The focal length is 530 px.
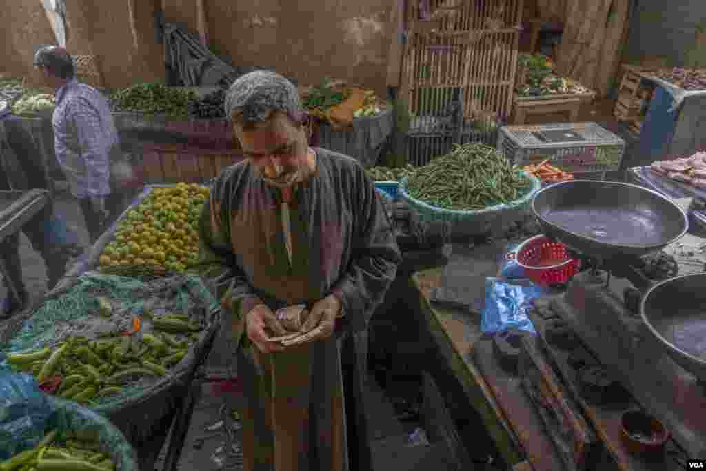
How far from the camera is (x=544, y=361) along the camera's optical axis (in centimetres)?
239

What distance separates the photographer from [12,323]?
3.38 metres

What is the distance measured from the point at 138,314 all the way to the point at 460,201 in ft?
7.84

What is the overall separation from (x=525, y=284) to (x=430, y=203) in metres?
1.02

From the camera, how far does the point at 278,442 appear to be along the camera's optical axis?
2500 mm

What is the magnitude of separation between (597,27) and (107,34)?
25.0 ft

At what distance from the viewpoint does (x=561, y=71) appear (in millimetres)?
8773

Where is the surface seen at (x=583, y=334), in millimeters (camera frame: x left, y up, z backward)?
(-971, -415, -2232)

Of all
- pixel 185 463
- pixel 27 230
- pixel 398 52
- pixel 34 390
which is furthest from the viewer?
pixel 398 52

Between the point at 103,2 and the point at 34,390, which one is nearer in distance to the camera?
the point at 34,390

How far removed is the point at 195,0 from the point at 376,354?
6.14 metres

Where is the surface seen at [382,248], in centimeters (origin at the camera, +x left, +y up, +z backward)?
(-14, -6, -241)

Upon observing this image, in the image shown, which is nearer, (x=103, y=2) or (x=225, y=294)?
(x=225, y=294)

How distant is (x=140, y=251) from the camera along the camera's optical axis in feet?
13.8

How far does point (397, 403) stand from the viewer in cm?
425

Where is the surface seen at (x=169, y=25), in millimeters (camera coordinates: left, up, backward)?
(2719, 3124, -7875)

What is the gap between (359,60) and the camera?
8.00 metres

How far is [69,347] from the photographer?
315cm

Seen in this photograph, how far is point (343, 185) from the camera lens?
2307 mm

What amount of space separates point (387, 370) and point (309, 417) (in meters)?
1.92

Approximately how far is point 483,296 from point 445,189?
1.02 m

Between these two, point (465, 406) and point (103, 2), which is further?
point (103, 2)

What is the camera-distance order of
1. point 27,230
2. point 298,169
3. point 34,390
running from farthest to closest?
1. point 27,230
2. point 34,390
3. point 298,169
